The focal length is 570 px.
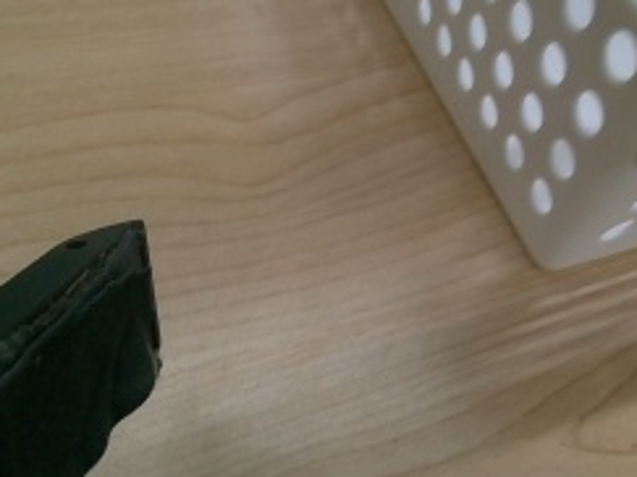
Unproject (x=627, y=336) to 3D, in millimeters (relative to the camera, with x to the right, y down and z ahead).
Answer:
(82, 26, 143)

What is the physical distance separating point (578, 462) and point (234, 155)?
120 millimetres

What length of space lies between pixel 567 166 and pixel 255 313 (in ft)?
0.27

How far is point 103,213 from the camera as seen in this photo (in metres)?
0.15

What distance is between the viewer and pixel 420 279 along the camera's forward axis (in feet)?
0.49

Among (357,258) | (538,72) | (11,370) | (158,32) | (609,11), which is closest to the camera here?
(11,370)

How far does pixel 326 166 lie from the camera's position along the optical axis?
0.17 m

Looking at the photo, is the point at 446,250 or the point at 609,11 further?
the point at 446,250

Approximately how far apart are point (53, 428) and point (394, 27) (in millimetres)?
176

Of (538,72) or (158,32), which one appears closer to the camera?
(538,72)

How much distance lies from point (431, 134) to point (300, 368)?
0.09 metres

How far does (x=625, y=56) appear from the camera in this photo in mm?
94

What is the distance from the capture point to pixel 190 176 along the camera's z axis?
0.532ft

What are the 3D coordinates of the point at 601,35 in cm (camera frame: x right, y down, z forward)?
(5.2, -3.7, 9.8)

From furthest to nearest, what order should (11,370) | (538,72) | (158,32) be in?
(158,32)
(538,72)
(11,370)

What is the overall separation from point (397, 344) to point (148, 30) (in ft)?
0.44

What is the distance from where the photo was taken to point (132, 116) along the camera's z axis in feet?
0.56

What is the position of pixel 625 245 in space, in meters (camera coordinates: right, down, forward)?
(0.084, 0.002, 0.148)

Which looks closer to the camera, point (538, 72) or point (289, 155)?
point (538, 72)

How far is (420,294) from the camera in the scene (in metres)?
0.15

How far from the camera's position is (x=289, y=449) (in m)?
0.12

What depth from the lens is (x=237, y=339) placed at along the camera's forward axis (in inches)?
5.43

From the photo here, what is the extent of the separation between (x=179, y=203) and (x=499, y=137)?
8.7 centimetres
